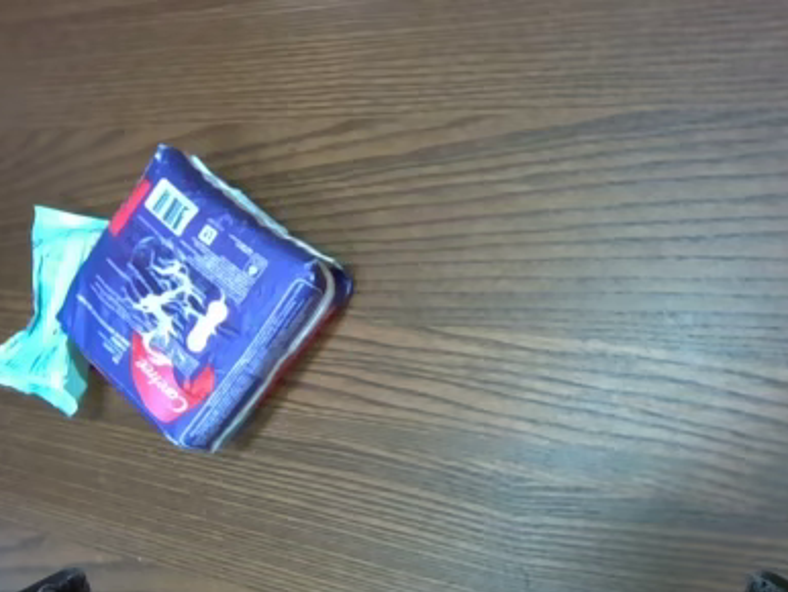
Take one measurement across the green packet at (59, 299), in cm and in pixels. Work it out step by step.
Actual size ≈ 12.2 cm
Opposite edges: (28, 393), (87, 217)
Size in pixels = √((87 − 28)² + (393 − 217)²) = 186 px
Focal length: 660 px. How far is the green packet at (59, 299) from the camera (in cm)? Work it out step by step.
Distance = focal length × actual size / size in pixels = 660 × 12.2 / 186 = 43.3 cm
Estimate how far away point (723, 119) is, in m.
0.322
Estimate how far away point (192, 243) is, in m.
0.350
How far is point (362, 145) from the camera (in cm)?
39.0
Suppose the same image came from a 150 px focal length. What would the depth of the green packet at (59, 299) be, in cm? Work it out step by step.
Distance = focal length × actual size / size in pixels = 150 × 12.2 / 186 = 9.8 cm
